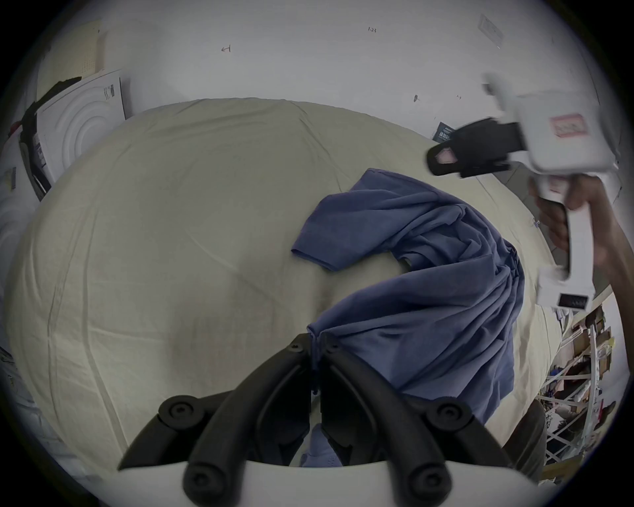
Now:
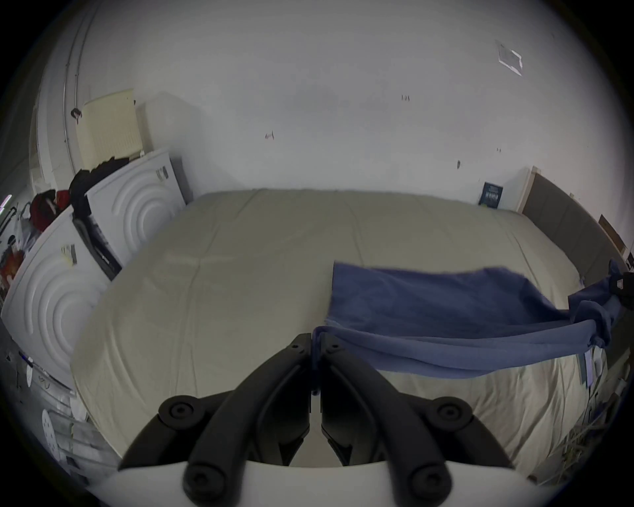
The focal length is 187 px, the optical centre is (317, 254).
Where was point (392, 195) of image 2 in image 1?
[339, 108]
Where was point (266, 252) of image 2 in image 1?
[203, 121]
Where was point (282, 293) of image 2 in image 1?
[214, 138]
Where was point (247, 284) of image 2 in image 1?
[177, 139]
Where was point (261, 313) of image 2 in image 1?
[187, 152]
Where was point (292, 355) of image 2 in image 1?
on the gripper
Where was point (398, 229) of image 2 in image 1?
[344, 121]
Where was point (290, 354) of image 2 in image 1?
on the gripper
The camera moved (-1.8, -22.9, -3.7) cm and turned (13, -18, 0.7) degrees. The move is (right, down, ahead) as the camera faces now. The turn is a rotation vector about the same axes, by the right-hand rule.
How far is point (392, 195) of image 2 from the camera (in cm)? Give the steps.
Match in image 1: (339, 108)
Lens distortion: too large to triangulate
Estimated depth ≈ 77.4 cm
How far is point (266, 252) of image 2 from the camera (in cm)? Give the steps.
Match in image 1: (203, 121)
Lens distortion: too large to triangulate
Estimated depth ≈ 50.2 cm
